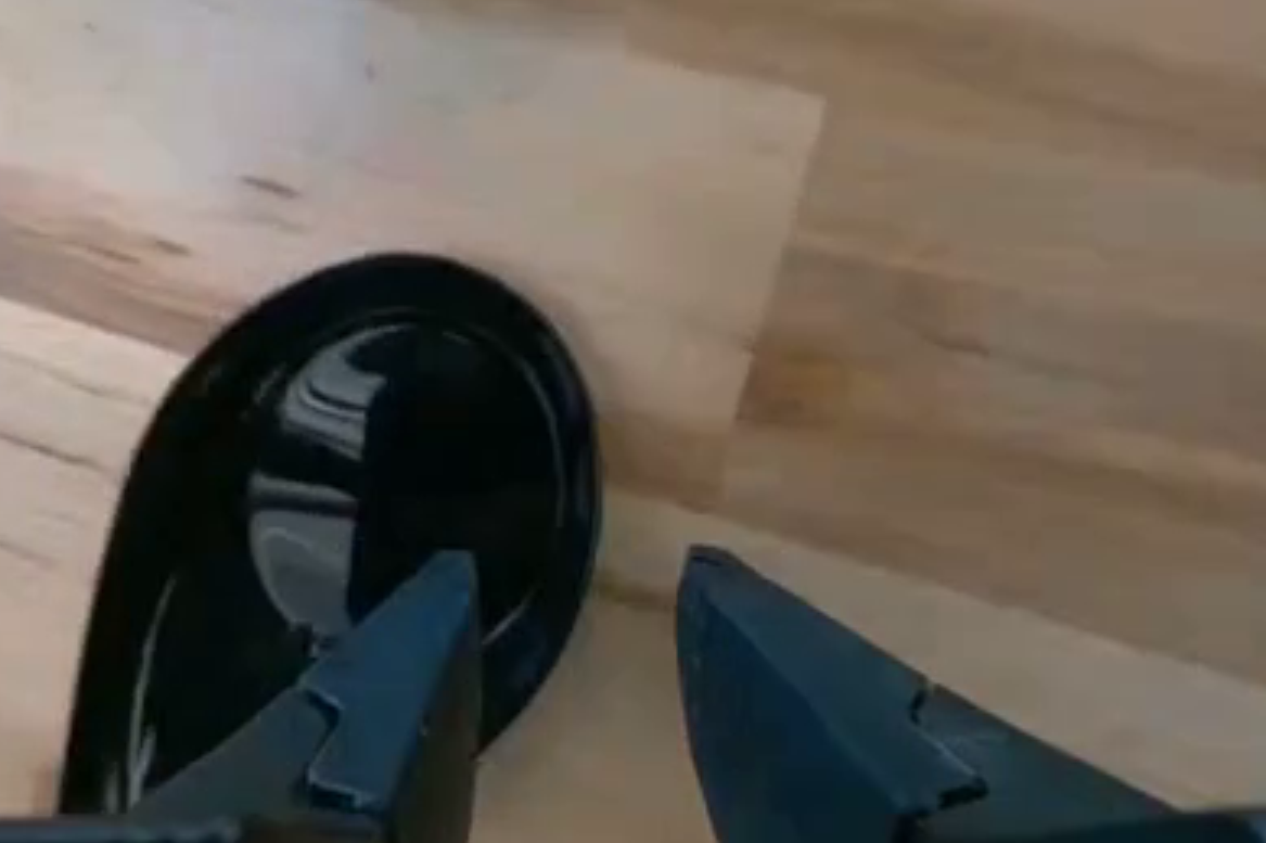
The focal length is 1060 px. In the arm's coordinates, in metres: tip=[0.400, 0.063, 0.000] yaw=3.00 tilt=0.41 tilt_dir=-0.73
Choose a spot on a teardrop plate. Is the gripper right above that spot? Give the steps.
Teardrop plate: at (356, 525)
Spot straight below the gripper: (599, 578)
Error right in the image ≈ -0.028 m
Error up in the image ≈ 0.004 m
Image right, in the arm's axes = (cos(yaw), sin(yaw)) = (cos(3.00), sin(3.00)) = (-0.990, 0.141)
Image up, in the arm's axes = (-sin(yaw), cos(yaw)) = (-0.141, -0.990)
Move = error right × image right + error up × image up = -0.028 × (-0.990, 0.141) + 0.004 × (-0.141, -0.990) = (0.027, -0.008) m
Goal = tip + move = (0.400, 0.063) + (0.027, -0.008) = (0.427, 0.055) m
Length of the move = √(0.027² + (-0.008)²) = 0.028 m
Lined up (within 0.02 m)? 0.028 ≥ 0.02, so no
